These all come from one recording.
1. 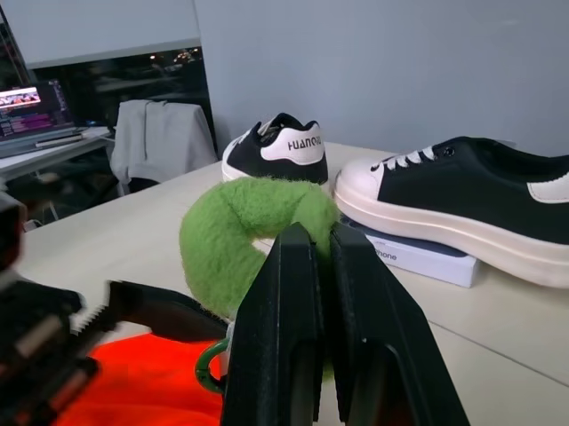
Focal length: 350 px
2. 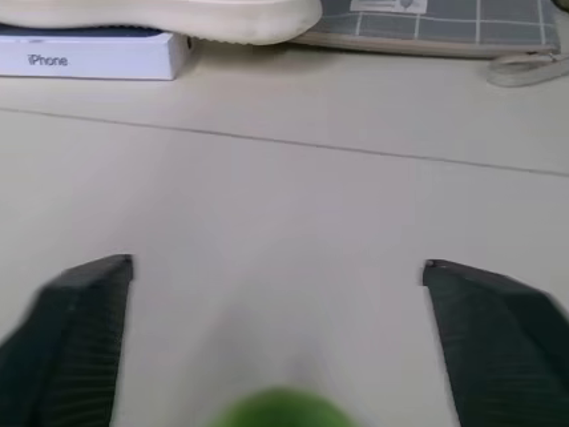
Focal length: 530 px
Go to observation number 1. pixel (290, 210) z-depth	105 mm
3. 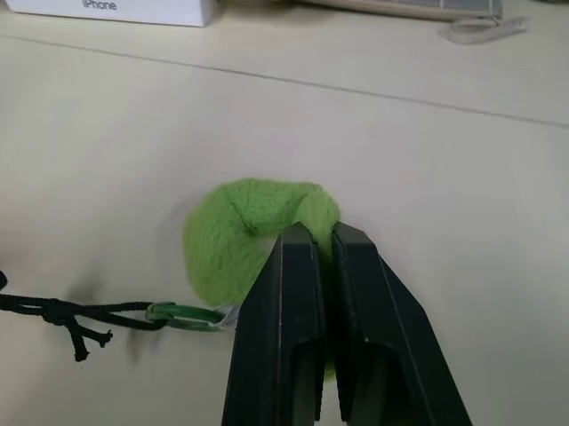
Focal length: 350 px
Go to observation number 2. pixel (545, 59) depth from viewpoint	349 mm
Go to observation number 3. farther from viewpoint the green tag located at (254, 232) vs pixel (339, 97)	pixel (339, 97)
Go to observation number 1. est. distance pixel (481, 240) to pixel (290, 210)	274 mm
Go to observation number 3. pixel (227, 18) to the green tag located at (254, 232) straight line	257 mm
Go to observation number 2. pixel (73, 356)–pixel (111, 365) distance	19 mm
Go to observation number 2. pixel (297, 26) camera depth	332 mm
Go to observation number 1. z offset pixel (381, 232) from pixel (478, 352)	119 mm
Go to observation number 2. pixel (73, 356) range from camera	66 mm
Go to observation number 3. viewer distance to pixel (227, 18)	298 mm
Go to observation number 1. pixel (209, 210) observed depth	107 mm
